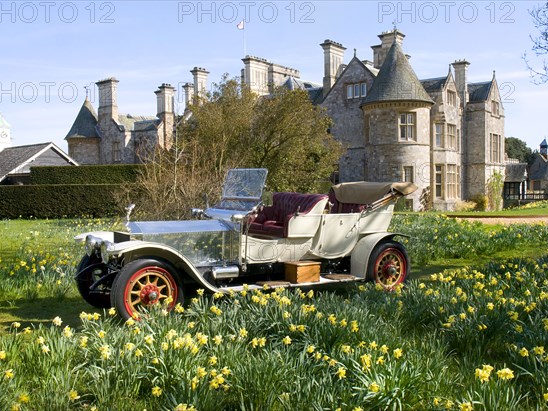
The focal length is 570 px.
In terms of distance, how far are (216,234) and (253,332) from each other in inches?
77.8

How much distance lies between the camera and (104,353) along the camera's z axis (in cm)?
385

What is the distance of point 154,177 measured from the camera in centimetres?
1384

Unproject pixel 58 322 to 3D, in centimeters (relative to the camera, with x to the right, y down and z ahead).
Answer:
(-171, 93, 453)

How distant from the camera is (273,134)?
21.3m

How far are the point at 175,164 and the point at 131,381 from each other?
34.6ft

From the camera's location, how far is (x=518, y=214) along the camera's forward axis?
885 inches

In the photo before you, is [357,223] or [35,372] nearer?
[35,372]

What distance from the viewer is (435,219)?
47.0 ft

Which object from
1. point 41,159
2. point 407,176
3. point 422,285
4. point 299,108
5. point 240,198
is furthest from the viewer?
point 41,159

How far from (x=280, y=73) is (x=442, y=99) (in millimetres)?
10738

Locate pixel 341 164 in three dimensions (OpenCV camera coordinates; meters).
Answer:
(3.91, -2.38, 33.02)

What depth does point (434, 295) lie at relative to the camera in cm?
583

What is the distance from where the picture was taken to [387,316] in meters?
5.57

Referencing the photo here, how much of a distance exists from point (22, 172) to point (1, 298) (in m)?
29.2

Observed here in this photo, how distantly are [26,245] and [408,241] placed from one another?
7.41 m

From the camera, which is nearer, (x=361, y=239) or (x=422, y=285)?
(x=422, y=285)

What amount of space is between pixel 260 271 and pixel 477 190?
31220 mm

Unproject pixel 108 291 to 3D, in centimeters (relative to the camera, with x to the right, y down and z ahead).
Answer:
(-185, 96, 639)

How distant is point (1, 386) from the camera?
3.56 meters

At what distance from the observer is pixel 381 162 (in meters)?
29.7

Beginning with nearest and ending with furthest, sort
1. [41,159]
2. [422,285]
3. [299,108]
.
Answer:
[422,285] → [299,108] → [41,159]
